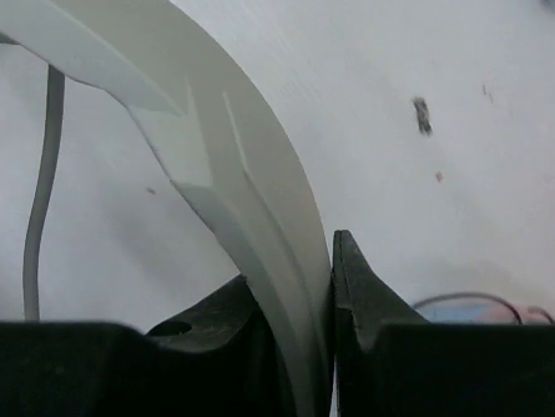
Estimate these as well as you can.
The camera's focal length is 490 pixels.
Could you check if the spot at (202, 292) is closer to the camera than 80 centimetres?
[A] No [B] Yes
[B] Yes

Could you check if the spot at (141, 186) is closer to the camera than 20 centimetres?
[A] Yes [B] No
[B] No

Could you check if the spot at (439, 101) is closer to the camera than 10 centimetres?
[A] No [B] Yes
[A] No

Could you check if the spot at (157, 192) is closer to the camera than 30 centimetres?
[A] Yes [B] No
[B] No

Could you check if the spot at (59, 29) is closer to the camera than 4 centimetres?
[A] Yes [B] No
[B] No

